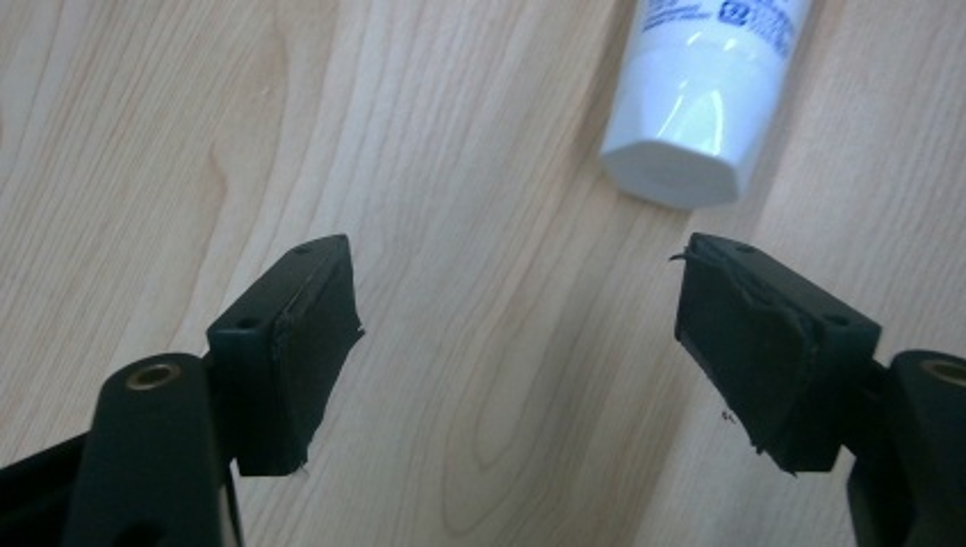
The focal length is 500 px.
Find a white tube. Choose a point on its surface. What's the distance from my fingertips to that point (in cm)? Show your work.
Where the fingertips would meet: at (527, 282), depth ≈ 11.2 cm
White tube: at (709, 46), depth ≈ 11.2 cm
Forward = object depth - fingertip depth = 11.2 - 11.2 = 0.0 cm
Right of the fingertips ≈ 4.2 cm
Down from the fingertips ≈ -5.4 cm
Straight-line distance = sqrt(forward^2 + right^2 + down^2) = sqrt(0.0^2 + 4.2^2 + (-5.4)^2) = 6.8 cm
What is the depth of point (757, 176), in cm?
14.3
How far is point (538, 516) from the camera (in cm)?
14.3
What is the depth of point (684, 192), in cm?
12.7
